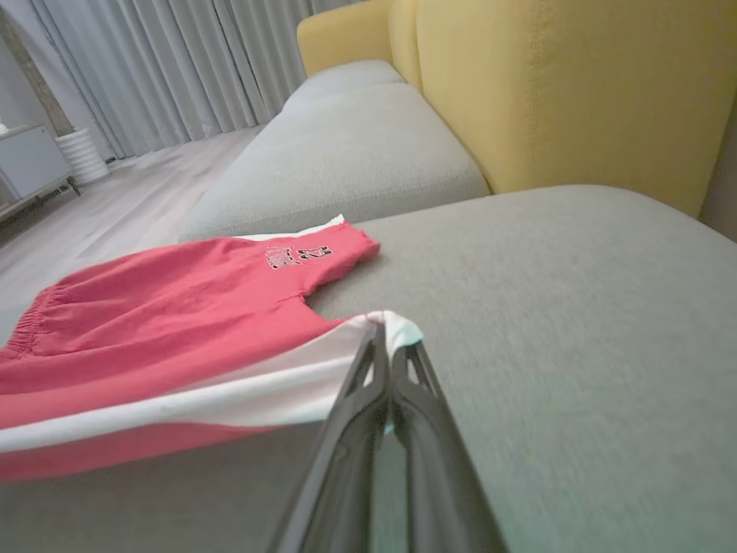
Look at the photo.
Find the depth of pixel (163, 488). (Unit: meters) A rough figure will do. Roughly 0.20 m from the viewpoint.
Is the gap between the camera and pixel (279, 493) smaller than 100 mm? no
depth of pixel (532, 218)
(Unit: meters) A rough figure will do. It's roughly 0.38 m from the lens.
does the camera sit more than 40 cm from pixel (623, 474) no
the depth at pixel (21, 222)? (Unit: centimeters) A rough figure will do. About 252 cm.
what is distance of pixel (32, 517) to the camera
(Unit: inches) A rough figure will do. Maybe 8 in.
